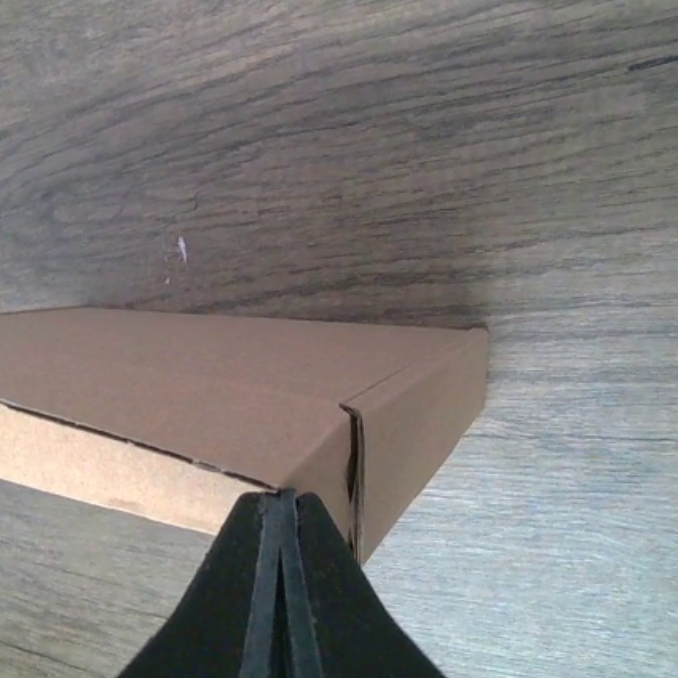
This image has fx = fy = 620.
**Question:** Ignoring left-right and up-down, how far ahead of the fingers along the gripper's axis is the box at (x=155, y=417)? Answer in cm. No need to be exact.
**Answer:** 3 centimetres

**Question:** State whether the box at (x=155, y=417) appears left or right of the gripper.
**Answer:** left

